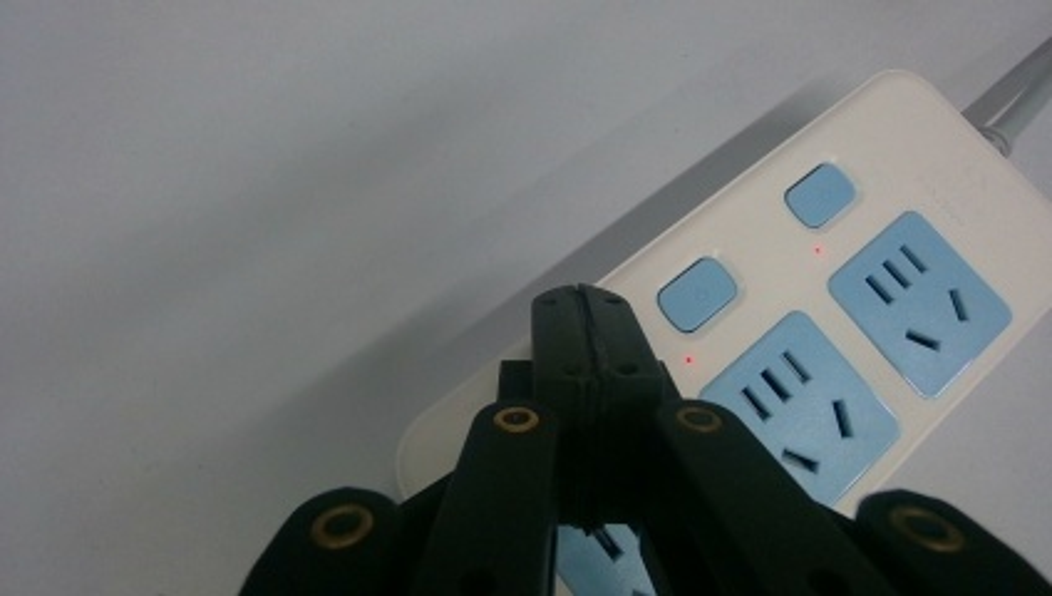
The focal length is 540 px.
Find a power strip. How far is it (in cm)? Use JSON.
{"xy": [837, 291], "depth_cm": 12.3}
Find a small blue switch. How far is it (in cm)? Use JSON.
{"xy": [820, 194], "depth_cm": 12.9}
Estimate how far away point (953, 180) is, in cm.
13.4
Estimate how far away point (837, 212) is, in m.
0.128
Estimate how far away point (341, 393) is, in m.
0.134
